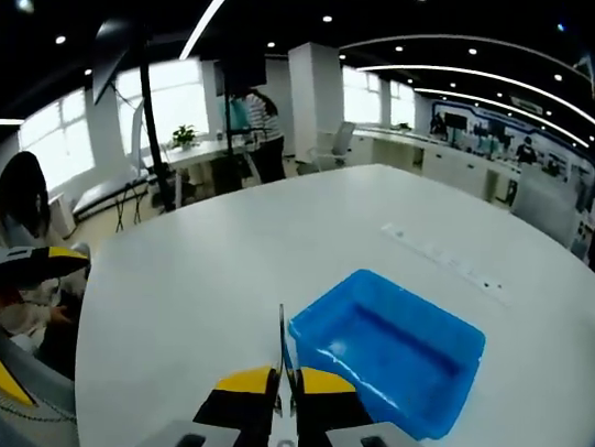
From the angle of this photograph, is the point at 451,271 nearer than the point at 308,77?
Yes

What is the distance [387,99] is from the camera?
201.67 inches

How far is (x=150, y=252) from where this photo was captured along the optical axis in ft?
1.338

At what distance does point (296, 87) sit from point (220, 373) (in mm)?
4176

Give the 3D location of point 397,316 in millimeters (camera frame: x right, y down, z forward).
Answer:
(114, 100, 228)

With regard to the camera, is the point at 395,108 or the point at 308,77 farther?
the point at 395,108

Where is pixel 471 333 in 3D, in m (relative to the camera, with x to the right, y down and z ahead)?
(0.174, 0.098, 0.162)

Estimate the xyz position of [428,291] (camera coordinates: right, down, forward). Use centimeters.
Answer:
(19.2, 9.1, 28.9)

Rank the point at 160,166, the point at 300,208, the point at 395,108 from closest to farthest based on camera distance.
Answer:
the point at 300,208 → the point at 160,166 → the point at 395,108

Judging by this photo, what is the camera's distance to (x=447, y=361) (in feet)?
0.586

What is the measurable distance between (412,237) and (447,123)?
16.850 ft

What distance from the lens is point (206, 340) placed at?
228 millimetres

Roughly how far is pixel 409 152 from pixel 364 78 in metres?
2.711

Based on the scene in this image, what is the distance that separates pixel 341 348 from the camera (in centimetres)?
21.5

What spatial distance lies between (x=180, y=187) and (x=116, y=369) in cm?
184.0

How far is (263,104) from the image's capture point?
6.307 ft

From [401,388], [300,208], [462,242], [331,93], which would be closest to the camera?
[401,388]

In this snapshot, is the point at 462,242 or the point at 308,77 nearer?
the point at 462,242

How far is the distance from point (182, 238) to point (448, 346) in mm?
500

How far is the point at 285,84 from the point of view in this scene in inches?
159.97

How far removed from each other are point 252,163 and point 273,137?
0.321 meters

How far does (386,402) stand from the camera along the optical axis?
0.408ft

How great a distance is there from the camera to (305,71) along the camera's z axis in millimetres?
3247
